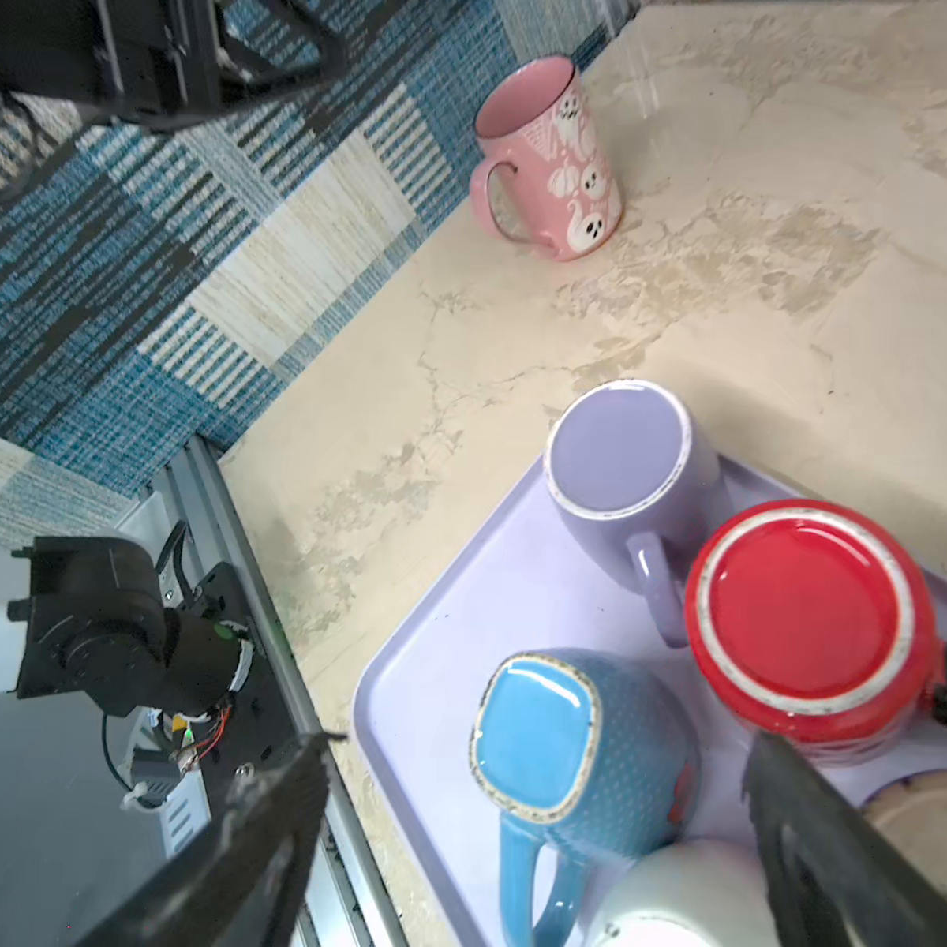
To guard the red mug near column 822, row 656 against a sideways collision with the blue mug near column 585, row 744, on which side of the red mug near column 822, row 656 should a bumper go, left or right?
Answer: Left.
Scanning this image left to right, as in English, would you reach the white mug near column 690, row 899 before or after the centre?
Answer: After.
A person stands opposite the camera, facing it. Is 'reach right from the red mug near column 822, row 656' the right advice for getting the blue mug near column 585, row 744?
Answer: Yes.
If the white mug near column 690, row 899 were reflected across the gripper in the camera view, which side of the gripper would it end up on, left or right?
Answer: Left.
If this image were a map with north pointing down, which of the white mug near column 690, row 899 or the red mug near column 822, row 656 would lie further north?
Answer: The white mug.
